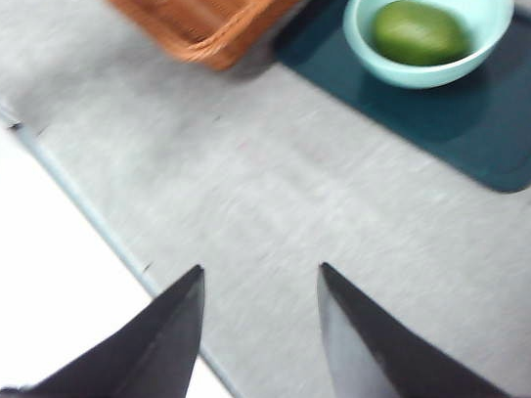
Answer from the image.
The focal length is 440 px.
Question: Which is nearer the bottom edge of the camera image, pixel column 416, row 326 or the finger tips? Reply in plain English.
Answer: Pixel column 416, row 326 is nearer the bottom of the camera image than the finger tips.

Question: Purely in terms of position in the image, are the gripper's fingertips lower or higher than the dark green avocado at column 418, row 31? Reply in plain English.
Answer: In the image, the gripper's fingertips appear lower than the dark green avocado at column 418, row 31.

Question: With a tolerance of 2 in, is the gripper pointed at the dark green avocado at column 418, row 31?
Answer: No.

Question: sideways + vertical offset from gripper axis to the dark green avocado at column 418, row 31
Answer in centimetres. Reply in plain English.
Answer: To line the gripper up with the dark green avocado at column 418, row 31 in its own frame, it should move 12.6 cm to the right and 4.9 cm up.

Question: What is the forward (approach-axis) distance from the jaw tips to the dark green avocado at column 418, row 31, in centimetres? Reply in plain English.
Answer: Measured along the approach axis, the fingertips are short of the dark green avocado at column 418, row 31 by 26.5 cm.

